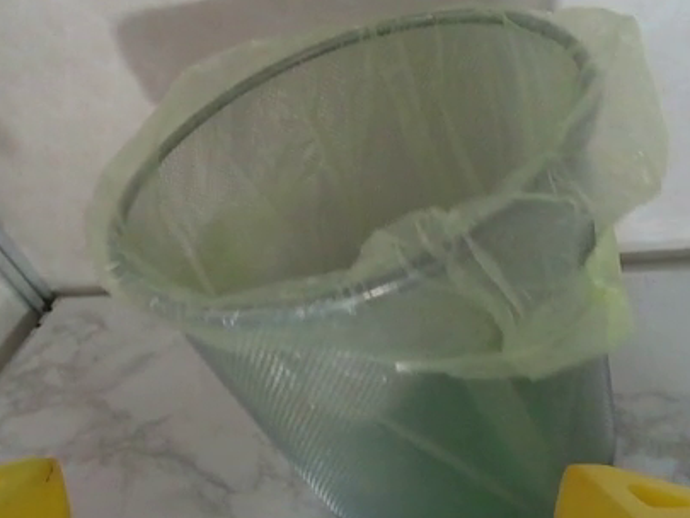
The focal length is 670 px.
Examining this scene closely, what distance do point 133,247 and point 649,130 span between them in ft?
0.83

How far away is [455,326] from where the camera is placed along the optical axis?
0.27m

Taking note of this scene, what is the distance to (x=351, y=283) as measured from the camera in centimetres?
25.1

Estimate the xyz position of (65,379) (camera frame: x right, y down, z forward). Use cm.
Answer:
(-32.0, 13.7, 75.2)

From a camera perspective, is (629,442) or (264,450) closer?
(629,442)

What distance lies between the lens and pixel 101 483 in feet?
2.02

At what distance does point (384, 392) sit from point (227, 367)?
0.240 feet

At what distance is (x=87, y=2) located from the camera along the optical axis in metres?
0.56

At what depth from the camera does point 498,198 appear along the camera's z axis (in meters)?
0.25

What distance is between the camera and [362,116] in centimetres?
47.0

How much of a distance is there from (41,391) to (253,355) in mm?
570

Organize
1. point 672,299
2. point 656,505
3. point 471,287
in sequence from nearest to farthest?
point 656,505 < point 471,287 < point 672,299

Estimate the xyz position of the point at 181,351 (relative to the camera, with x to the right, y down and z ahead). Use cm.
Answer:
(-17.6, 10.0, 71.6)

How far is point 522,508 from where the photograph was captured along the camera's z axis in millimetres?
392

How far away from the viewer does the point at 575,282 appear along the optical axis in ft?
0.93

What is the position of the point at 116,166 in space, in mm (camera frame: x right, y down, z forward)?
(-134, -55, 385)

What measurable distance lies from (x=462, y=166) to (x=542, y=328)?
207mm

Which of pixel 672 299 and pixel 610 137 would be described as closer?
pixel 610 137

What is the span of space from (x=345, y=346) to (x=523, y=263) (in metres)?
0.07

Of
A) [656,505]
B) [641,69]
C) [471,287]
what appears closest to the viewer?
[656,505]

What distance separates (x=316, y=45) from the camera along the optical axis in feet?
1.48

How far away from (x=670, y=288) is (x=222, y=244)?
0.36 meters

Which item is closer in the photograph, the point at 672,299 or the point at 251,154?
the point at 251,154
